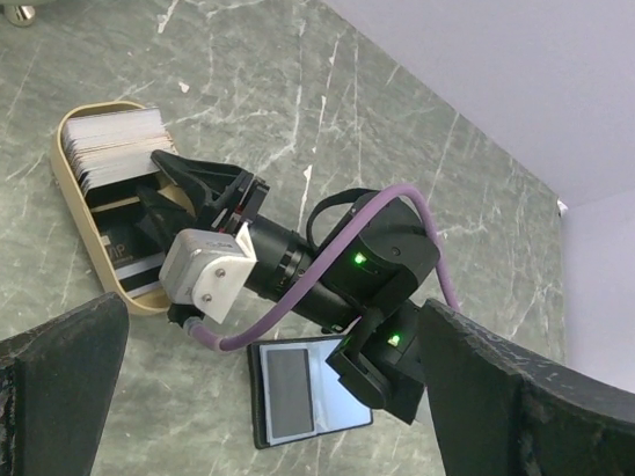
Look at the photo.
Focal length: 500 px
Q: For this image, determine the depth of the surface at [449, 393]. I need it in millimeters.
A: 121mm.
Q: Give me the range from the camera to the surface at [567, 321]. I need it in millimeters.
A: 949mm.
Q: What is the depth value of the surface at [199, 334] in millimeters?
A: 315mm.
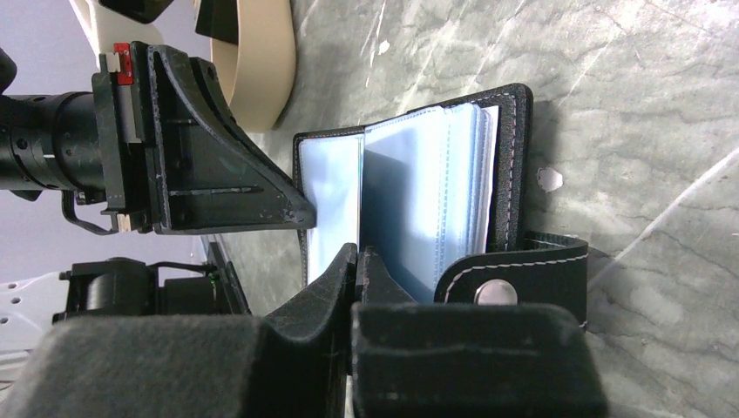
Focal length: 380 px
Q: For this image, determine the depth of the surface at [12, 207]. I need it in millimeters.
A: 562mm.
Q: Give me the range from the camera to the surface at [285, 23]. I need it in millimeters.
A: 275mm.
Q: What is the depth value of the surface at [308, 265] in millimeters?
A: 238mm.
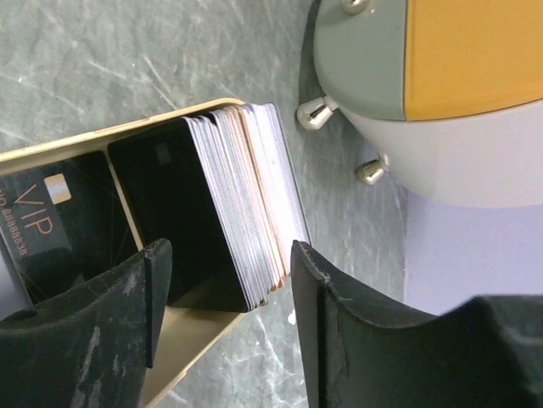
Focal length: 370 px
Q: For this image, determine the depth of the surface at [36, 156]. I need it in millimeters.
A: 123mm.
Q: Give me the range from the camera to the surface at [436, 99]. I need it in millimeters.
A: 231mm.
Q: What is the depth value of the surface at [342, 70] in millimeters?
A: 283mm.
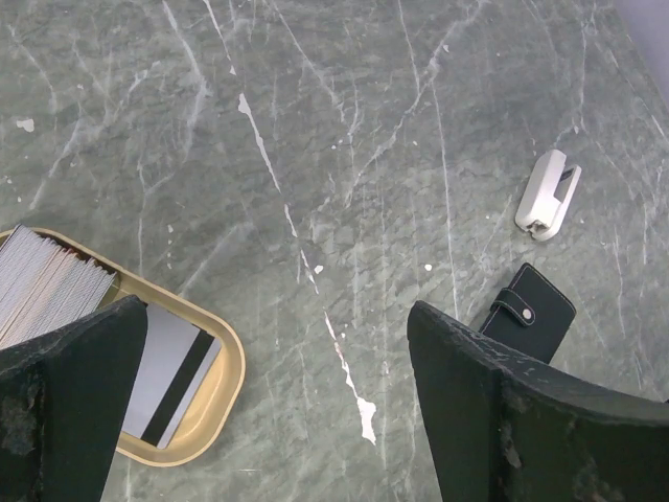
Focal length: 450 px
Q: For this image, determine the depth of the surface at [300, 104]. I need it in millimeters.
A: 433mm.
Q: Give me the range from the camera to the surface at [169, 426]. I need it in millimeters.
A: 307mm.
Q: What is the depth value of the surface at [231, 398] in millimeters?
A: 296mm.
